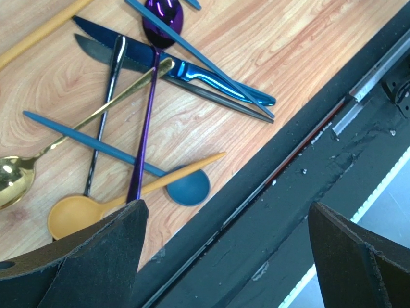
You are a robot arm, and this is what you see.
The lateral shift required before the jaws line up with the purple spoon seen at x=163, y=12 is 6.3 cm to the left.
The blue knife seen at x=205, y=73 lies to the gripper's left.
